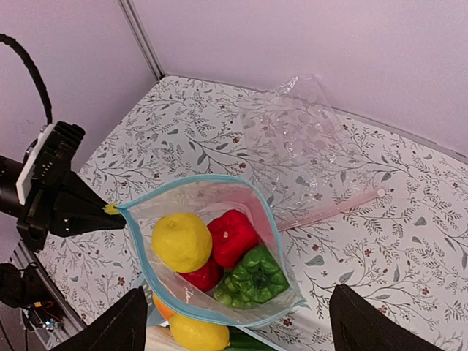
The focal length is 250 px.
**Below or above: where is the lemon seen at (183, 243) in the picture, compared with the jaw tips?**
above

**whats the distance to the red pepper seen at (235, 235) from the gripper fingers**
22.8 cm

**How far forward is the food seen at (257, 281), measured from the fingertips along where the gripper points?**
13.8 cm

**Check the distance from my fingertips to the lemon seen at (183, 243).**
19.1 cm

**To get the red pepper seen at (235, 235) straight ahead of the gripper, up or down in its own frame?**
down

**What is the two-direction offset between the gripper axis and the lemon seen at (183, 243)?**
6.0 cm left; 10.0 cm down

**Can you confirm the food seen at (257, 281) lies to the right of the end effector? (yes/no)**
yes

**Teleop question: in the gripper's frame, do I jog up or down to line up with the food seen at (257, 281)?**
down

